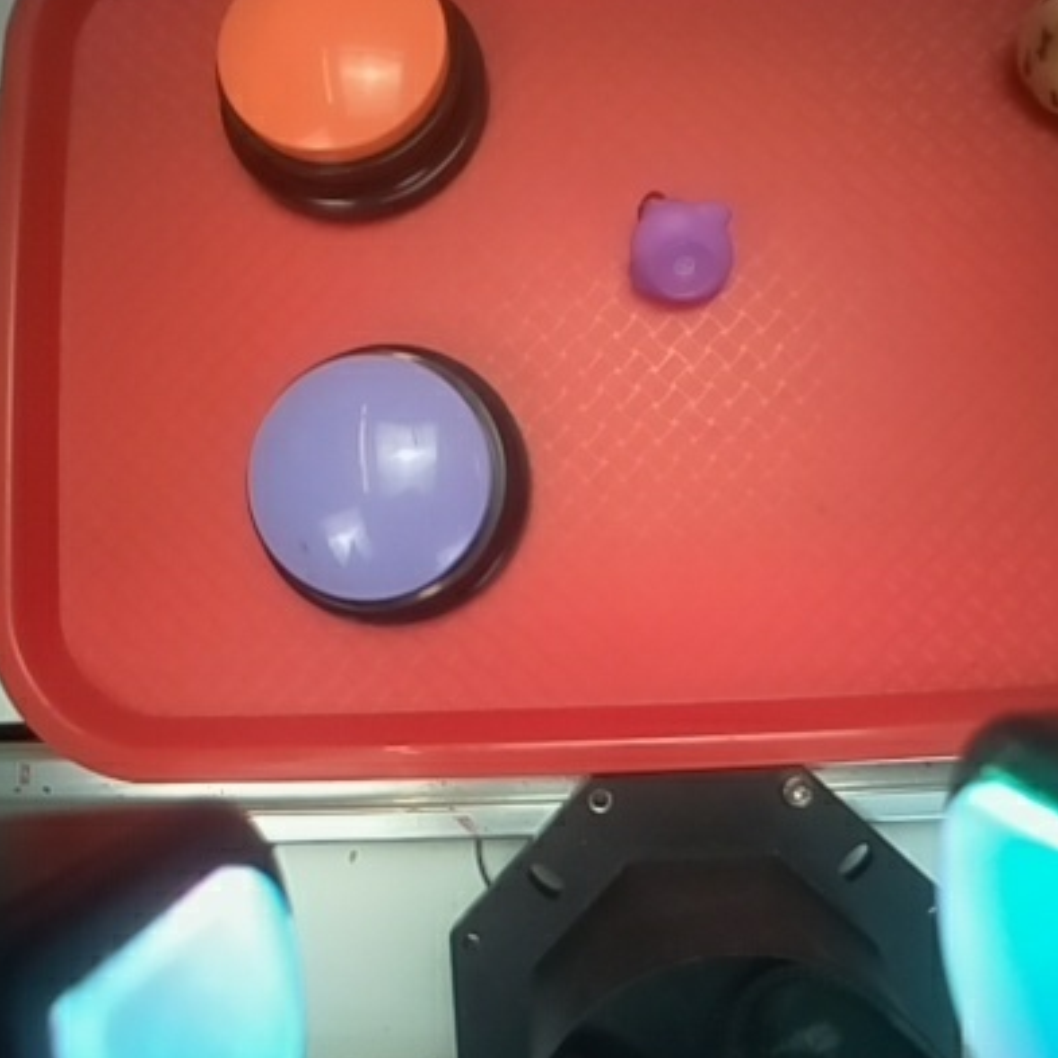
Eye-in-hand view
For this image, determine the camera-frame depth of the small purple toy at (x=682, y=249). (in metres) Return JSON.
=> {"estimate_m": 0.265}
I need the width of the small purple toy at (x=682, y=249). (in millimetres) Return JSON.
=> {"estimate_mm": 31}
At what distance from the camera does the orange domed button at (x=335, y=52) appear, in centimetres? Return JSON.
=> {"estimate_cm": 25.6}
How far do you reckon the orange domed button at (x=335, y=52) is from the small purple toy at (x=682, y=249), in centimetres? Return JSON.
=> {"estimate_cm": 11.8}
